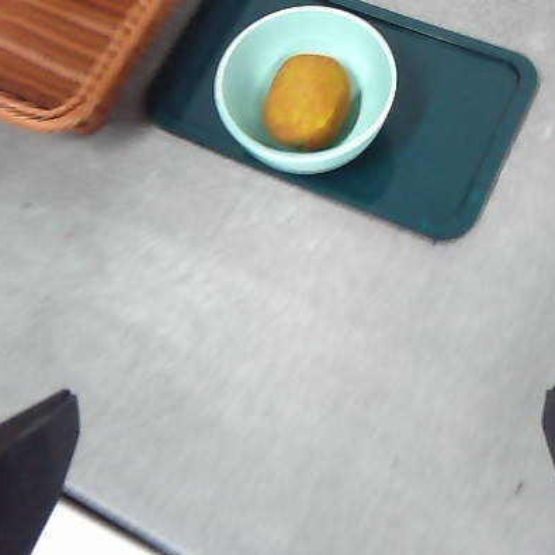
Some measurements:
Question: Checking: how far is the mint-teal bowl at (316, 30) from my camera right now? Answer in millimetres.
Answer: 449 millimetres

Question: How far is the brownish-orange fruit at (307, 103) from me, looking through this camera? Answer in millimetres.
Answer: 426 millimetres

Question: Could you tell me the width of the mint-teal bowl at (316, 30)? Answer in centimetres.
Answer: 12 centimetres

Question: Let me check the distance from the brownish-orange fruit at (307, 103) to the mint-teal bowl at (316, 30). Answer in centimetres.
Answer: 6 centimetres

